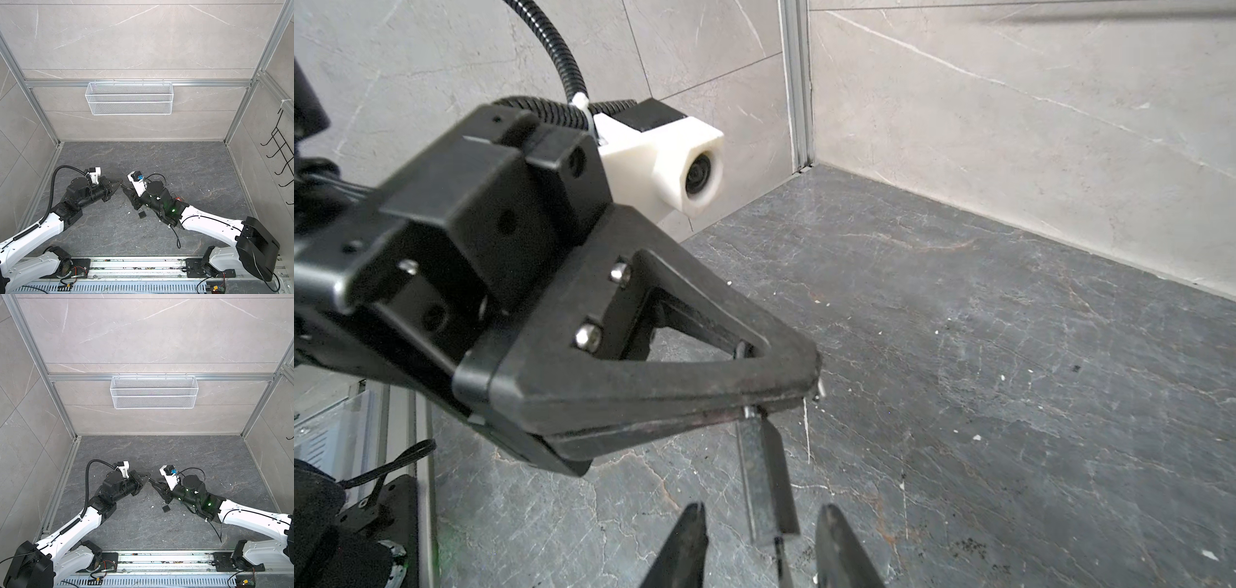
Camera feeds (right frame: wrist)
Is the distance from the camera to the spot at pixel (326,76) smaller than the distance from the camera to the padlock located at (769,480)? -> No.
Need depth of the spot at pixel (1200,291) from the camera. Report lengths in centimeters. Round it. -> 38 cm.
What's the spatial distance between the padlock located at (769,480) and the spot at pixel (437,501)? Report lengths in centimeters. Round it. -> 43 cm.
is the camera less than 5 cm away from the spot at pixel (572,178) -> No.
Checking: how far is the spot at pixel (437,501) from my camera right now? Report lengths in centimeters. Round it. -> 35 cm.
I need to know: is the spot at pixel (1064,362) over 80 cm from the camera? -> No.
